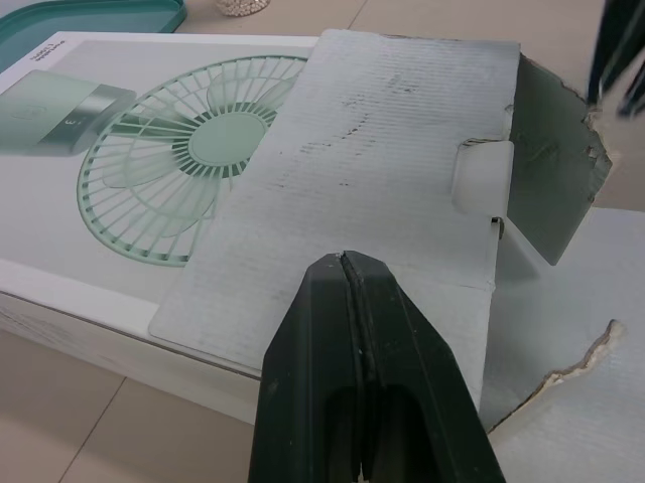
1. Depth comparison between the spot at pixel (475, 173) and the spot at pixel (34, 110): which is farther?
the spot at pixel (34, 110)
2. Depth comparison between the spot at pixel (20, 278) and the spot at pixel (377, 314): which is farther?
the spot at pixel (20, 278)
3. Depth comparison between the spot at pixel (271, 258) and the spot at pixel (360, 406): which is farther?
the spot at pixel (271, 258)
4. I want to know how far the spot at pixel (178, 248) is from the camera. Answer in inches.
~4.8 inches
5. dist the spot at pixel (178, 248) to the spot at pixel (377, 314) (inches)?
~3.0 inches
